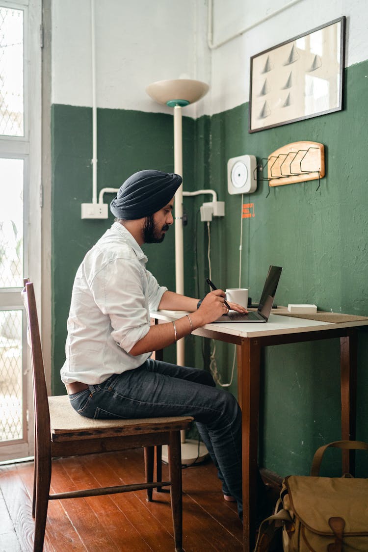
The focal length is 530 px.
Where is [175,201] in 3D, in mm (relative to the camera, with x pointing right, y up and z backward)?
(-43, 401, -2826)

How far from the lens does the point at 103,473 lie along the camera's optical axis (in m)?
2.51

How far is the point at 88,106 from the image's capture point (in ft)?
9.03

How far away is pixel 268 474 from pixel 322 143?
154cm

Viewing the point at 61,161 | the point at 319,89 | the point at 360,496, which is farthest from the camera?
the point at 61,161

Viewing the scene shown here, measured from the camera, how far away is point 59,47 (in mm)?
2666

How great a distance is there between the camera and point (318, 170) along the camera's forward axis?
2.20 meters

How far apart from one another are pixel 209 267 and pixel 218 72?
108cm

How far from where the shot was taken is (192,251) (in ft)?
10.1

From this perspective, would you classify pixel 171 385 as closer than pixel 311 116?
Yes

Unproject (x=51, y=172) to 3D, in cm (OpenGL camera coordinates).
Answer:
(-68, 53, -270)

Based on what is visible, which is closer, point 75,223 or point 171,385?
point 171,385

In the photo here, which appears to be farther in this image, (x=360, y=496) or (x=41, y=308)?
(x=41, y=308)

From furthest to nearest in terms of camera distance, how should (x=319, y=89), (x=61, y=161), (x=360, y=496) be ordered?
(x=61, y=161), (x=319, y=89), (x=360, y=496)

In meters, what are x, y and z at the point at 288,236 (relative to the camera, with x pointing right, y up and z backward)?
(0.48, 0.18, -2.41)

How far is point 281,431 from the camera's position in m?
2.46

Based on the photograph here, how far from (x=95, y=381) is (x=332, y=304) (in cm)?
104

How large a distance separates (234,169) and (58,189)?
35.7 inches

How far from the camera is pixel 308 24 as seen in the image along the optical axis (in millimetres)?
2264

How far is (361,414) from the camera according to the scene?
206cm

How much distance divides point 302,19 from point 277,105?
1.21 ft

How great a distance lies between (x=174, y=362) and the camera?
10.0ft

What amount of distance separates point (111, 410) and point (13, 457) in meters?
1.24
